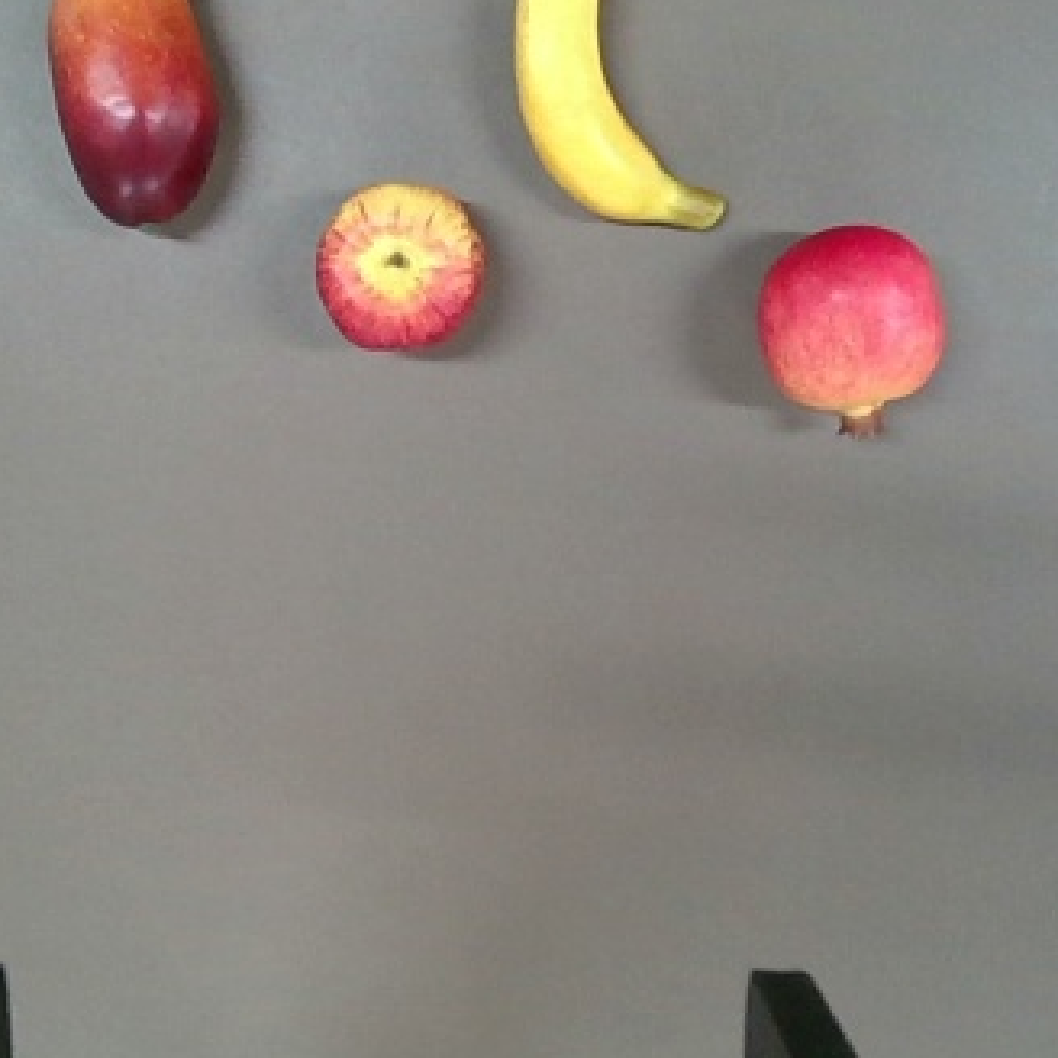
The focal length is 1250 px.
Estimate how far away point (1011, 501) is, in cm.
57.7
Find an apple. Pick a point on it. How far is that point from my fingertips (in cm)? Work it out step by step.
Where the fingertips would meet: pixel (376, 1035), depth ~ 16.4 cm
Apple: pixel (398, 256), depth ~ 50.8 cm
Ahead = object depth - fingertip depth = 50.8 - 16.4 = 34.4 cm
Right of the fingertips ~ -1.3 cm
Down from the fingertips ~ -18.6 cm
Total distance = sqrt(ahead**2 + right**2 + down**2) = sqrt(34.4**2 + (-1.3)**2 + (-18.6)**2) = 39.1 cm
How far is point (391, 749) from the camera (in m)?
0.622
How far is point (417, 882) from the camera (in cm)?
63.8
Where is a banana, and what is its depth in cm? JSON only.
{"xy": [585, 137], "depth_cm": 51.9}
